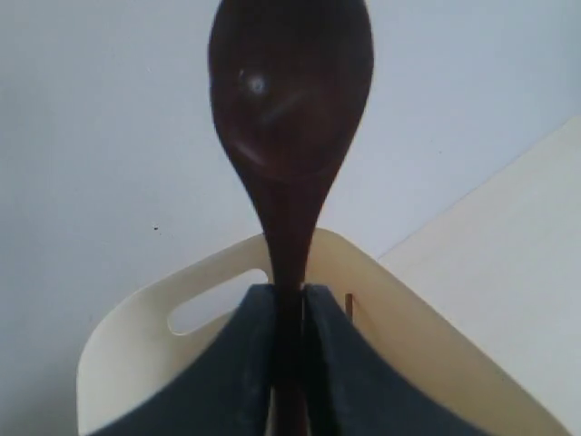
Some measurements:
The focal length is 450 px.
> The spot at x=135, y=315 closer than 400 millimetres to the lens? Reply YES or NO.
YES
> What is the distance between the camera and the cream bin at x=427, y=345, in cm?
approx. 24.6 centimetres
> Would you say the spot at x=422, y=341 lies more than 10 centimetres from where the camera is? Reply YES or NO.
YES
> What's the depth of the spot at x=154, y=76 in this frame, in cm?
approx. 27.9 centimetres
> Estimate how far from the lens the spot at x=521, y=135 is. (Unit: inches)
approx. 22.4 inches
